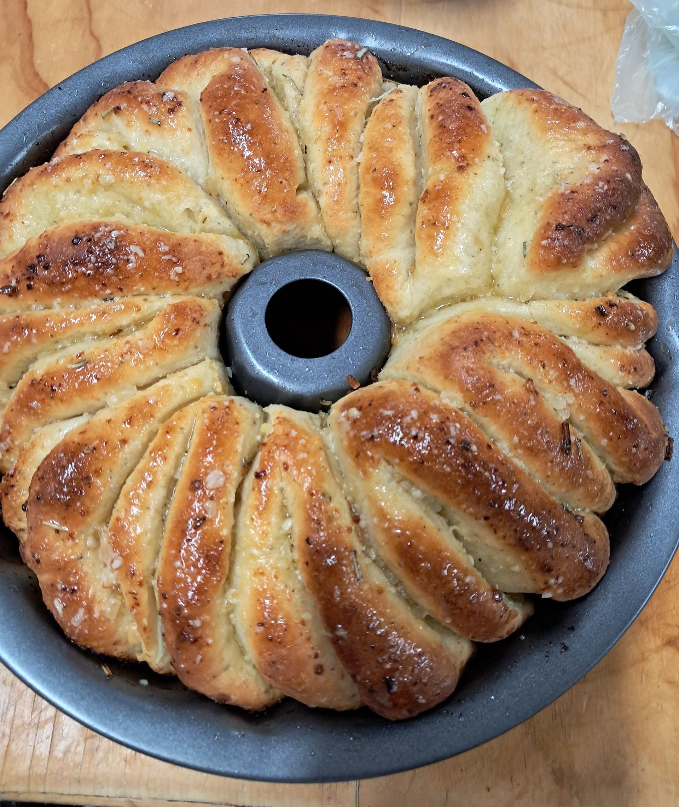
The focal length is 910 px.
What's the range from the camera to the hole in center tube at pixel (308, 318)?
[a] 4.7 cm [b] 34.4 cm [c] 9.1 cm [d] 17.7 cm
[b] 34.4 cm
Depth check: is point (238, 38) in front of point (179, 432) from the camera's point of view?
[a] Yes [b] No
[b] No
What depth does the camera see point (293, 340) at?
[a] 23.7 cm [b] 34.8 cm
[b] 34.8 cm
the depth at point (623, 434)?
[a] 13.0 cm [b] 2.7 cm [c] 5.9 cm [d] 28.6 cm
[d] 28.6 cm
need distance point (293, 340) to the hole in center tube at pixel (308, 318)
1.1 cm
